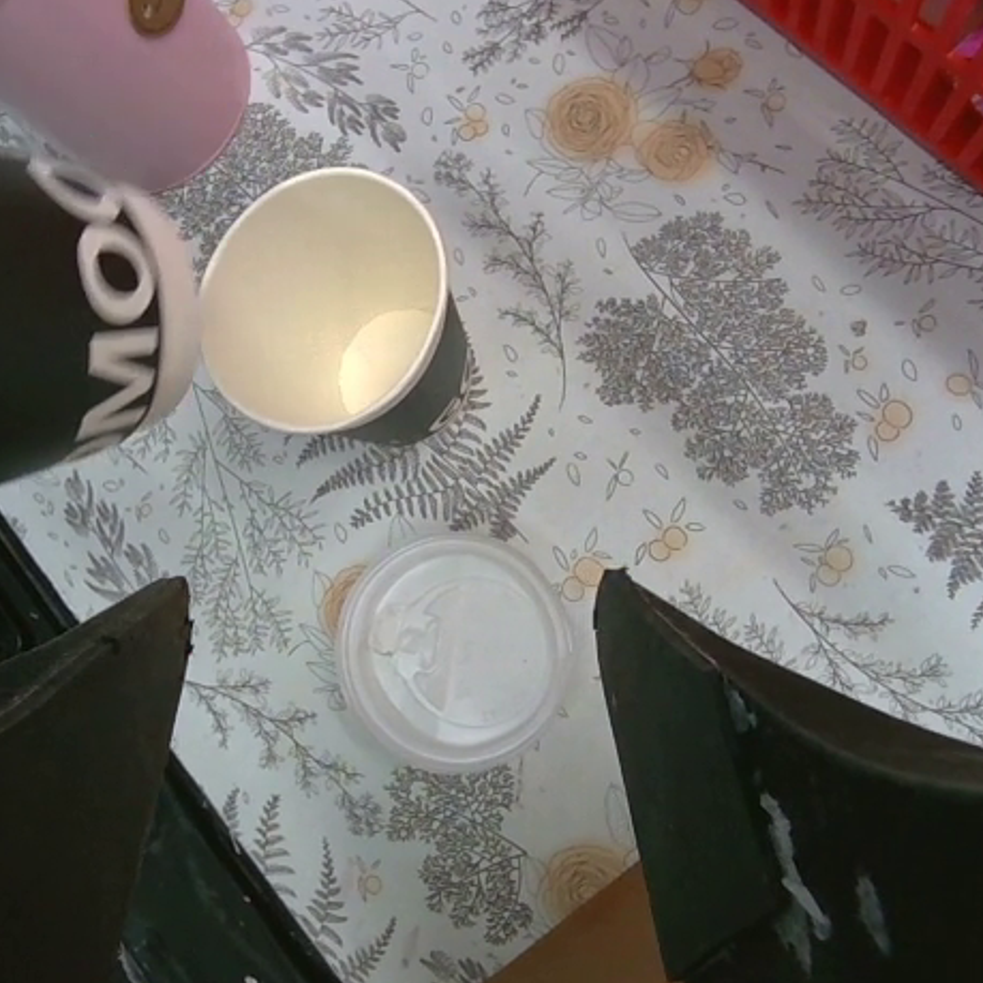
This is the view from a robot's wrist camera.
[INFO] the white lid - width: 0.09 metres.
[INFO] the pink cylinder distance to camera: 0.32 metres.
